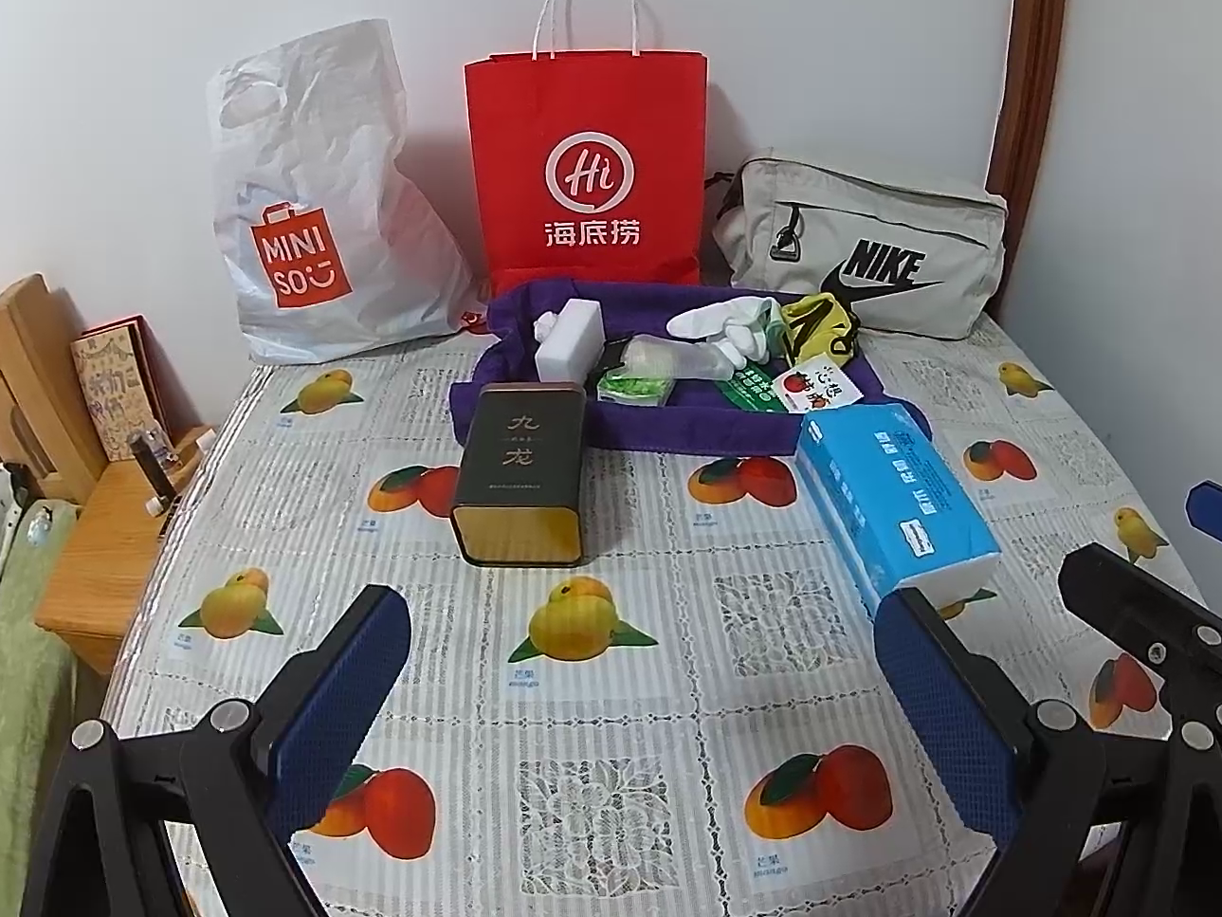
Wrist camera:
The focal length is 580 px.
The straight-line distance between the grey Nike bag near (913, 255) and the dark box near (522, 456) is 475 millimetres.
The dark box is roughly 77 millimetres across.
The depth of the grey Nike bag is 571 millimetres.
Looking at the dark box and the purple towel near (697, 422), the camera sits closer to the dark box.
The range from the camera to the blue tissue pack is 334 millimetres.
